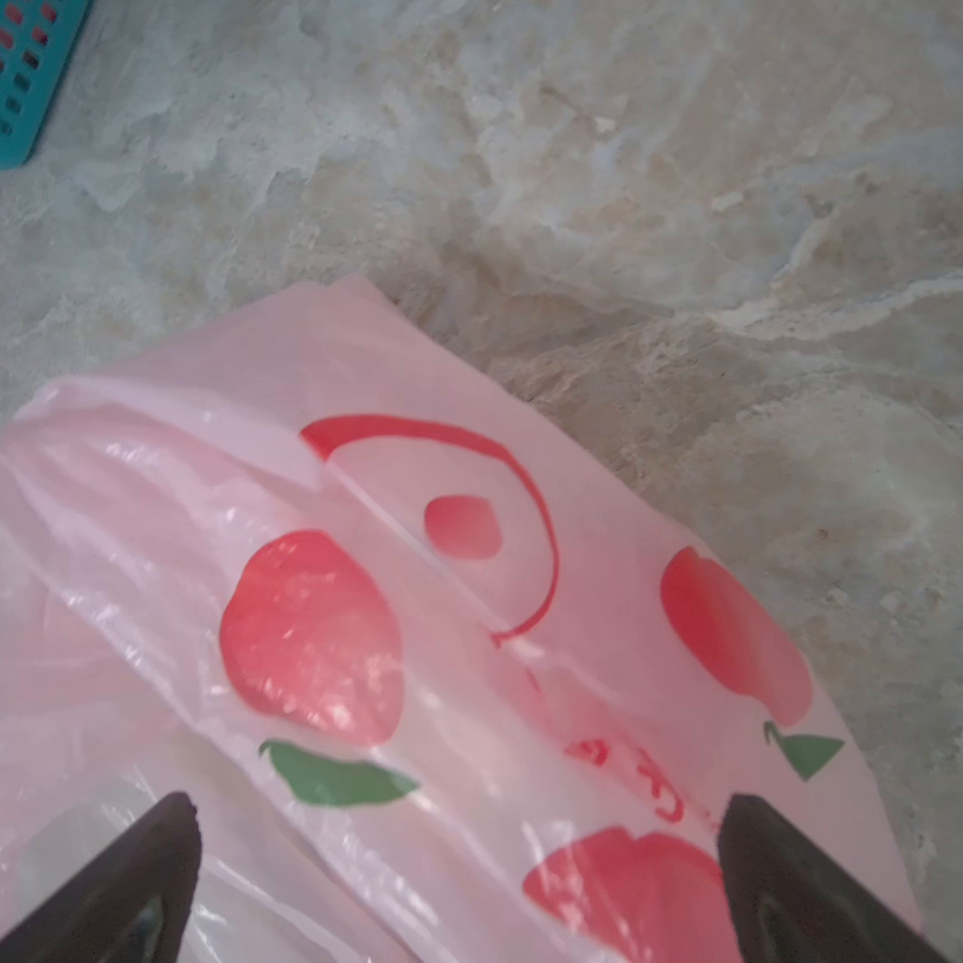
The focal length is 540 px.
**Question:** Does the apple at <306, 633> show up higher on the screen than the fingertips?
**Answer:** yes

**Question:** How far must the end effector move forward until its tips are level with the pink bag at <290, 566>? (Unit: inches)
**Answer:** about 2.0in

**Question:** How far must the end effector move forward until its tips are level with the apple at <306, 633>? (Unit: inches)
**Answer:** about 1.6in

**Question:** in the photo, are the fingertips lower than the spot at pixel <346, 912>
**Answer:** no

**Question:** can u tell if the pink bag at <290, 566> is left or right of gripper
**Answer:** left

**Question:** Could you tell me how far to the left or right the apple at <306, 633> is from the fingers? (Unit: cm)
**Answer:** 3.8cm to the left

